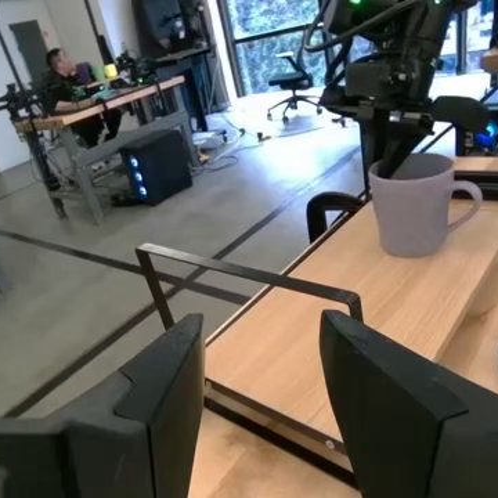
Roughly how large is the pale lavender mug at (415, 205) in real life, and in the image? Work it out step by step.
True size ~ 13.1 cm
Opposite edges: (375, 213), (481, 193)
Size in pixels = sqrt((481 - 375)**2 + (213 - 193)**2) = 108 px
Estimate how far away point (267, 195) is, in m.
3.19
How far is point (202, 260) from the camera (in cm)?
34.0
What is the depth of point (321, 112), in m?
4.73
